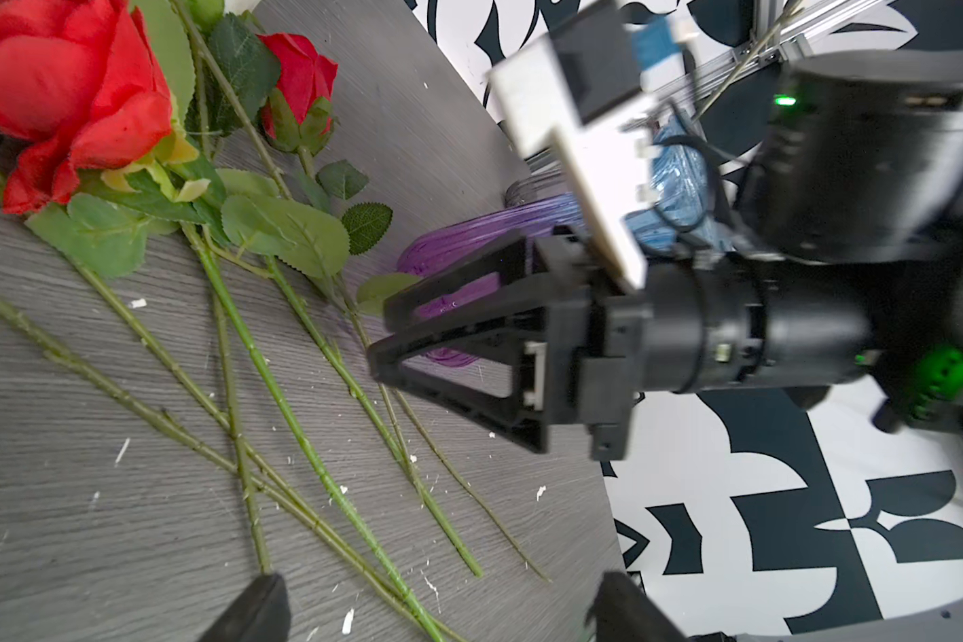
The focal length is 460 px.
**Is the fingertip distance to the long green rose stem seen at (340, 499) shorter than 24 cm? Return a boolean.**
true

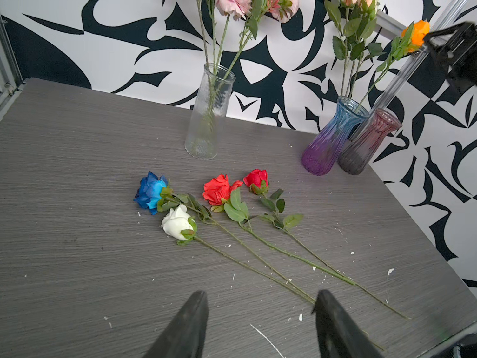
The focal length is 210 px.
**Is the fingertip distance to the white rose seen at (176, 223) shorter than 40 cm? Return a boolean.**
true

